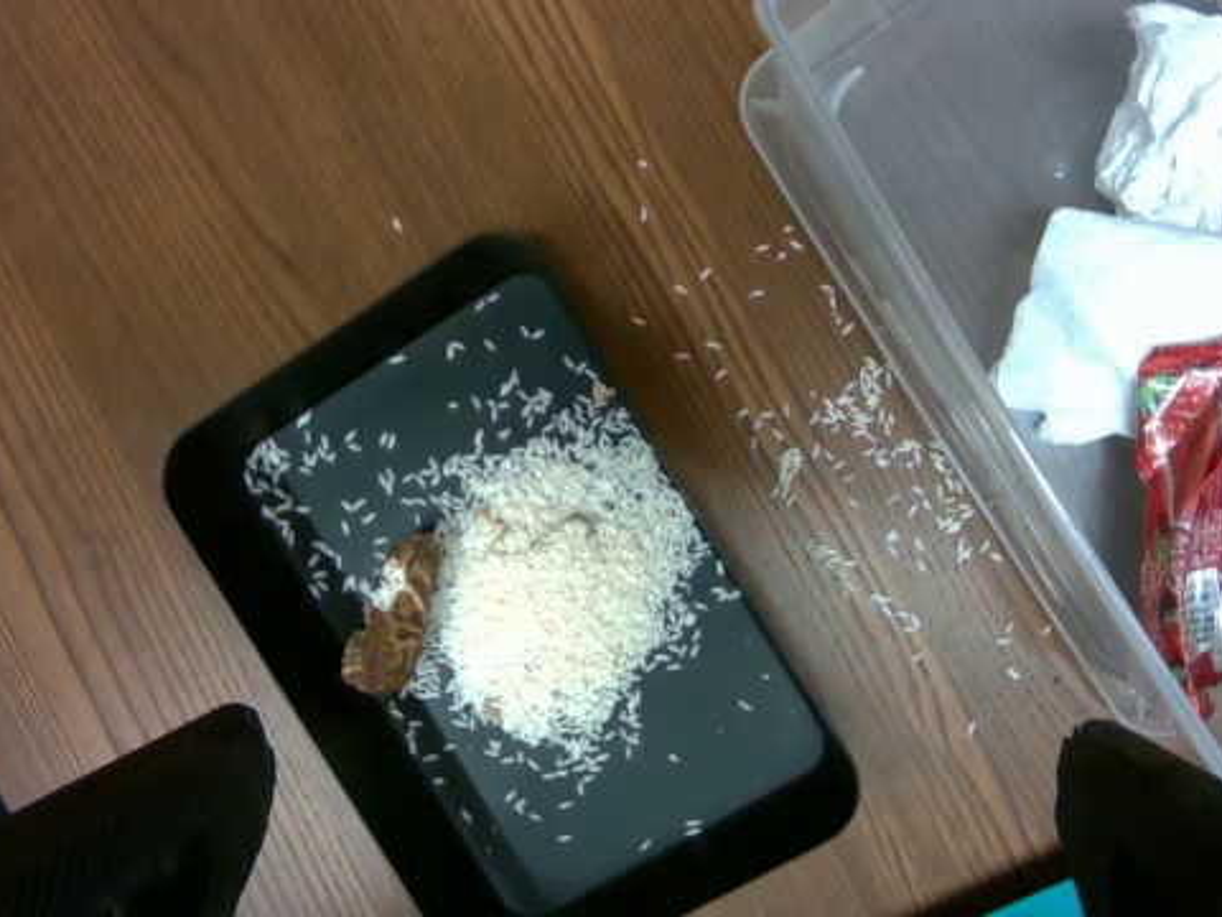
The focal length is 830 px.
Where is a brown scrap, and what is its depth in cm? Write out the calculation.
Position in the image: (390, 620)
Edge pixels: (367, 691), (430, 532)
Apparent size = √((430 − 367)² + (691 − 532)²) = 171 px
Physical size ≈ 7.1 cm
Depth = focal length × physical size / apparent size = 830 × 7.1 / 171 = 34.5 cm
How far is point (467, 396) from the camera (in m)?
0.36
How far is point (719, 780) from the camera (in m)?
0.36
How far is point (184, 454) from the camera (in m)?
0.35
